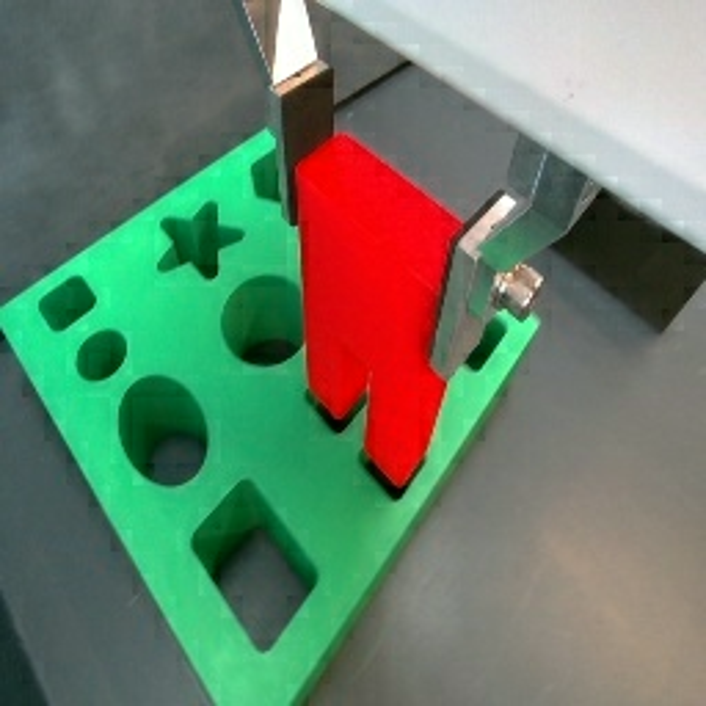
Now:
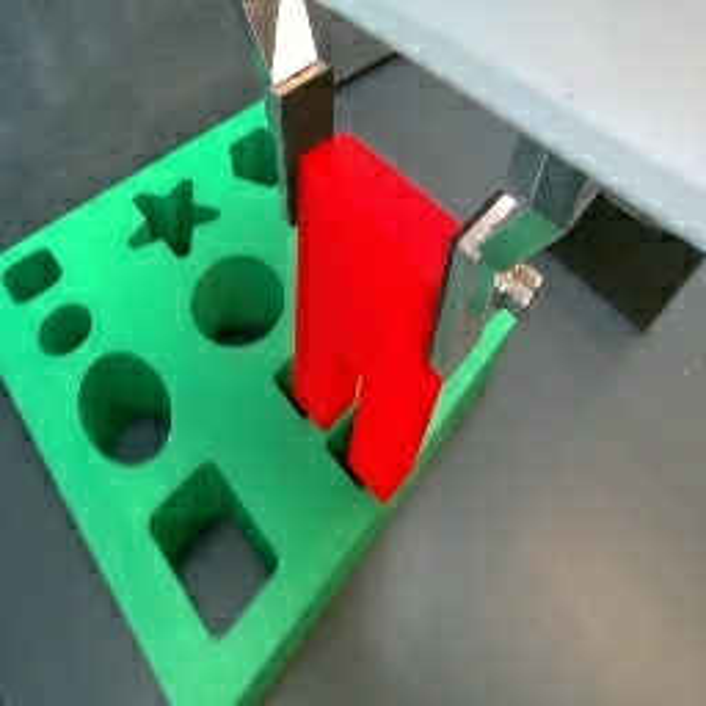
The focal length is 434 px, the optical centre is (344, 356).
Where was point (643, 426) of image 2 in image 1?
[663, 426]
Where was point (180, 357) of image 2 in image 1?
[213, 378]
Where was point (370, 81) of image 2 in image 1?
[381, 92]
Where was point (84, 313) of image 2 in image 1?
[118, 338]
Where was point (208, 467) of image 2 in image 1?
[245, 484]
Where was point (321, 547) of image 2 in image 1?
[358, 559]
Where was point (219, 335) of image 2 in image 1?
[248, 355]
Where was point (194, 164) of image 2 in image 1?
[217, 185]
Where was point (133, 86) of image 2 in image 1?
[154, 111]
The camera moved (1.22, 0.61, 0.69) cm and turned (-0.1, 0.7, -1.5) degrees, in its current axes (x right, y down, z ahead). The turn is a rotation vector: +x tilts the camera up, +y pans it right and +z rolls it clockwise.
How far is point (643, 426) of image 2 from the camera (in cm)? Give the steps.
Match in image 1: (663, 426)
Lens distortion: small, but non-square pixels can throw off triangulation
Depth by eye ~ 29.2 cm
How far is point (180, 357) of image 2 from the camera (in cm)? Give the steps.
Match in image 1: (213, 378)
Lens distortion: small
With the camera's turn undone = (213, 378) rotated by (0.1, -0.7, 1.5) degrees = (207, 374)
Parallax in x = 207 - 180 = 27 px
Pixels from centre = 207 - 344 = -137 px
Depth = (focal length * move right - pixels from centre * move ahead) / parallax = (434 * 1.22 - (-137) * 0.69) / 27 = (529.48 - (-94.53)) / 27 = 624.01 / 27 = 23.1 cm
